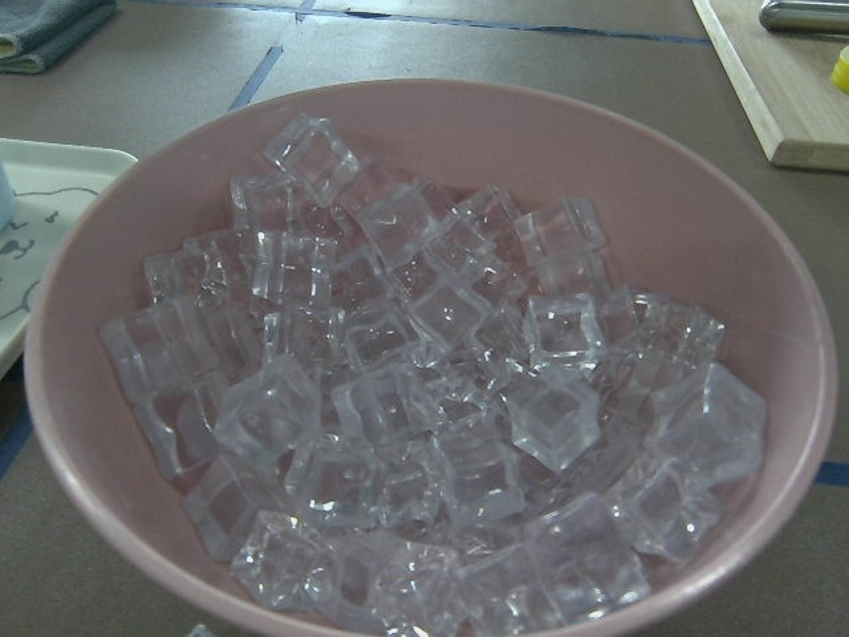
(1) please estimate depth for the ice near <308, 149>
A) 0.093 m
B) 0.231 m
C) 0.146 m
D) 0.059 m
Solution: B) 0.231 m
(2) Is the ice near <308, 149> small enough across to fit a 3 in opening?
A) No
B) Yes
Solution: B) Yes
